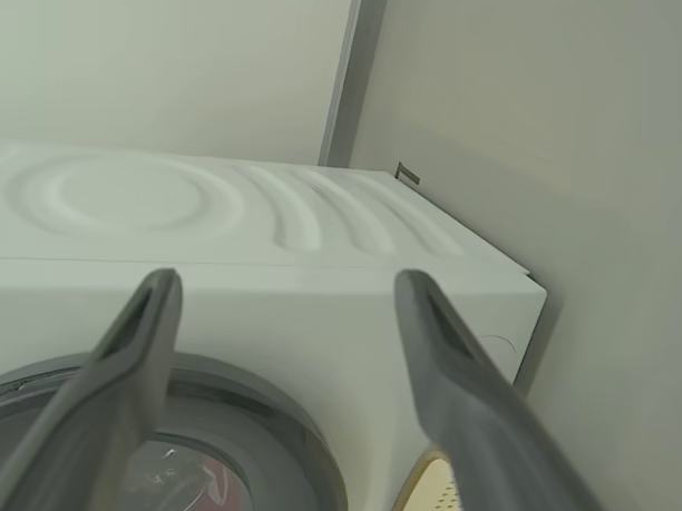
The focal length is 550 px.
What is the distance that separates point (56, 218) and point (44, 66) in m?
0.456

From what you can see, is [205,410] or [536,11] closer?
[205,410]

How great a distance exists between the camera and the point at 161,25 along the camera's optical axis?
84.4 cm

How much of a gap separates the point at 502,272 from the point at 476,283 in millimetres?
46

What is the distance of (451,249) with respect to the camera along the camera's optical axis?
2.108 ft

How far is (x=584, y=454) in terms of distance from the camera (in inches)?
20.55

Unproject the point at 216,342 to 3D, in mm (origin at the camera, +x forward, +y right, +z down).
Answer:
(469, -111, 76)

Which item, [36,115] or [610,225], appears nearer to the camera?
[610,225]

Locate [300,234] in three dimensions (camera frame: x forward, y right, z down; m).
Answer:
(0.607, -0.048, -0.024)

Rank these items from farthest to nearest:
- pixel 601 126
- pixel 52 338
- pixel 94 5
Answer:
pixel 94 5, pixel 601 126, pixel 52 338

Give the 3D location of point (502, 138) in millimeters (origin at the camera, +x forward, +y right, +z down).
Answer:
(664, 181, -135)

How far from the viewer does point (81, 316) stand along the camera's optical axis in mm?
421

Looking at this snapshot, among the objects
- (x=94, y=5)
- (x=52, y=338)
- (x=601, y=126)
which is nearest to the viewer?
(x=52, y=338)

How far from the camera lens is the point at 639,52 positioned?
500 mm

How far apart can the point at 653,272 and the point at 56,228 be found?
0.513 m

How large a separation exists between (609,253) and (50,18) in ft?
2.675

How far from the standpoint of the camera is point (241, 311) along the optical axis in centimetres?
46.5

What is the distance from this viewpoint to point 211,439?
495 mm

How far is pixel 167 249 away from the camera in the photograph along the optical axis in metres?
0.488

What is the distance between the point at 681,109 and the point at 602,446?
0.288 metres

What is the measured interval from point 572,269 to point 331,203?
0.303m

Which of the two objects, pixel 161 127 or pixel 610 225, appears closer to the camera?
pixel 610 225

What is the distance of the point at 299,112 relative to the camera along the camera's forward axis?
0.969 m
